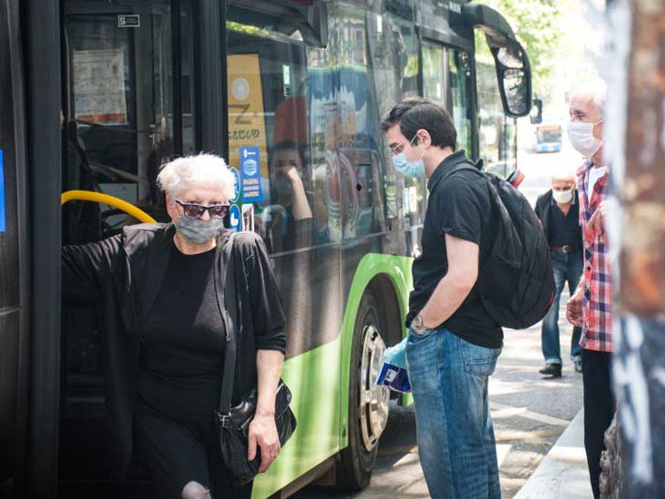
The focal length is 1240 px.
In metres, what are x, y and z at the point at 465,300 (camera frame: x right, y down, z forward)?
(0.50, 0.19, 4.63)

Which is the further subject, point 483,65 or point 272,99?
point 483,65

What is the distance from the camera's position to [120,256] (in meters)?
4.10

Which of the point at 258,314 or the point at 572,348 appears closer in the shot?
the point at 258,314

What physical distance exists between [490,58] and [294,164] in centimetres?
570

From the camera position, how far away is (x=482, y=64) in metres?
10.2

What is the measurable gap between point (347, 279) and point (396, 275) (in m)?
0.98

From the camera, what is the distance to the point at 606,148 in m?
1.54

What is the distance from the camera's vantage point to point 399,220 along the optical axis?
7.17 m

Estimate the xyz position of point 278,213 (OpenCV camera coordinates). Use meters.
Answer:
(-0.23, -0.16, 5.40)

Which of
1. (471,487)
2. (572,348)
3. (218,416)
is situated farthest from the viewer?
(572,348)

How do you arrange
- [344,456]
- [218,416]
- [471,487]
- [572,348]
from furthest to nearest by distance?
1. [572,348]
2. [344,456]
3. [471,487]
4. [218,416]

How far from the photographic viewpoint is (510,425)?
8.35 m

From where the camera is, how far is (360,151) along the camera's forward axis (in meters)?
6.40

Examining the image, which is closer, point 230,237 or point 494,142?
point 230,237

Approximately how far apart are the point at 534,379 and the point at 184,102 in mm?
5678

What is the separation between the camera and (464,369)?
462 cm

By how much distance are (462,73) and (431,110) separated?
4574mm

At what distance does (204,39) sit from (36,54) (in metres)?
1.18

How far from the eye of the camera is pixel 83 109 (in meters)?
5.43

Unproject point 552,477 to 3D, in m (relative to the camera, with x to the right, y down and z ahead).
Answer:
(1.16, 1.21, 6.52)

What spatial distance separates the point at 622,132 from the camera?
1446 millimetres

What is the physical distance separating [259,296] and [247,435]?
1.50 feet
